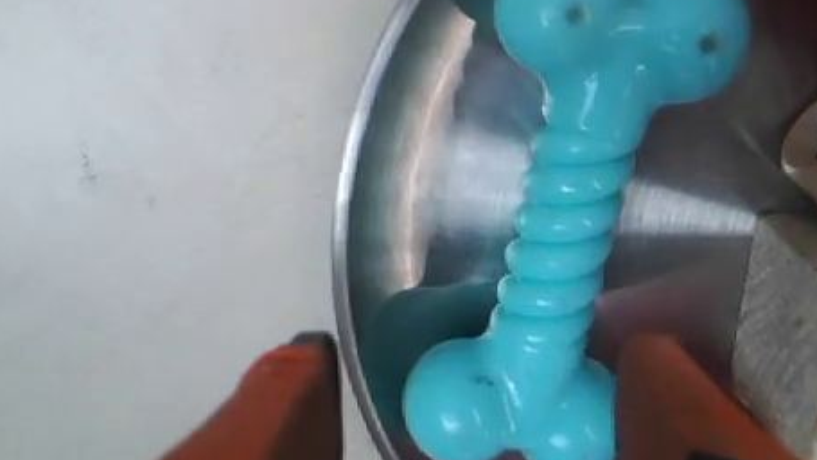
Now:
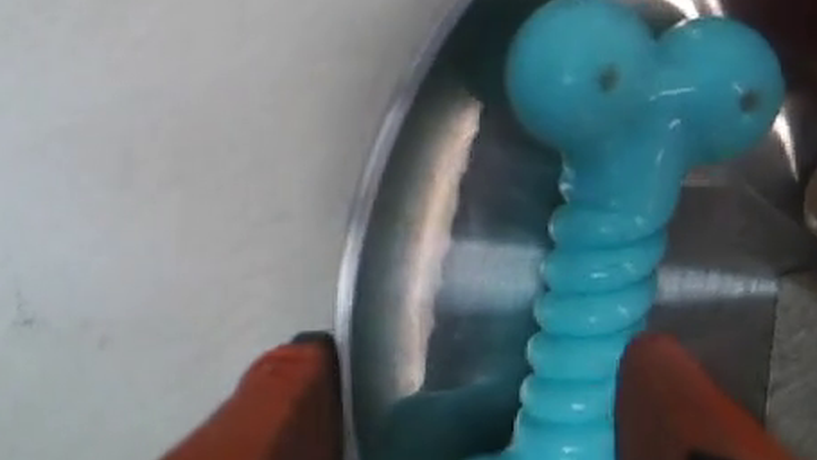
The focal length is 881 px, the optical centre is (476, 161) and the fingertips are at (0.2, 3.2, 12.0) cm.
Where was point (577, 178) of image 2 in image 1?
[553, 102]
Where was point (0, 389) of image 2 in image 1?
[67, 231]
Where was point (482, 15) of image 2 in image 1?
out of view
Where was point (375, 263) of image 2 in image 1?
[373, 162]
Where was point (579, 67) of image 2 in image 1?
[551, 1]
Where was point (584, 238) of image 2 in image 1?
[557, 155]
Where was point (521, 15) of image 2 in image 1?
out of view
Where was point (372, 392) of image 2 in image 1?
[368, 281]
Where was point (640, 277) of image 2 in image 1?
[605, 195]
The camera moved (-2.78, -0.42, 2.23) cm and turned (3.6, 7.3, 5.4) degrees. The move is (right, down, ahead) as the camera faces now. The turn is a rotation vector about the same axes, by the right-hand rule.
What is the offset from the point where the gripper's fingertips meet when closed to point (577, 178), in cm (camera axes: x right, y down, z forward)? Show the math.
Same point in image 1: (553, 102)
Lens distortion: small
Without the rotation = (553, 102) rotated by (-3.6, -7.3, -5.4) degrees = (437, 156)
Disparity in x = 437 - 577 = -140 px
Pixels from centre = 437 - 476 = -39 px
Depth = (focal length · move right - pixels from centre · move ahead) / disparity = (881 · (-2.78) - (-39) · 2.23) / (-140) = (-2449.18 - (-86.97)) / (-140) = -2362.21 / (-140) = 16.9 cm
Right of the camera = (x - centre x) · depth / focal length = (577 - 476) · 16.9 / 881 = 1.9 cm
Down from the camera = (y - centre y) · depth / focal length = (178 - 161) · 16.9 / 881 = 0.3 cm
Offset = (right, down, depth) - fingertips = (1.9, 0.3, 16.9) - (0.2, 3.2, 12.0) = (1.7, -2.9, 4.9) cm
Would the fingertips close on that exact spot? no
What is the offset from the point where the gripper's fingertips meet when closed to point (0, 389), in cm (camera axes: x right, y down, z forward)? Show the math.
Same point in image 1: (67, 231)
Lens distortion: small
Without the rotation = (67, 231) rotated by (-3.6, -7.3, -5.4) degrees = (-71, 341)
Disparity in x = -71 - 0 = -71 px
Pixels from centre = -71 - 476 = -547 px
Depth = (focal length · move right - pixels from centre · move ahead) / disparity = (881 · (-2.78) - (-547) · 2.23) / (-71) = (-2449.18 - (-1219.81)) / (-71) = -1229.37 / (-71) = 17.3 cm
Right of the camera ≈ -9.2 cm
Down from the camera ≈ 4.4 cm
Offset = (right, down, depth) - fingertips = (-9.2, 4.4, 17.3) - (0.2, 3.2, 12.0) = (-9.4, 1.2, 5.3) cm
Would the fingertips close on that exact spot? no
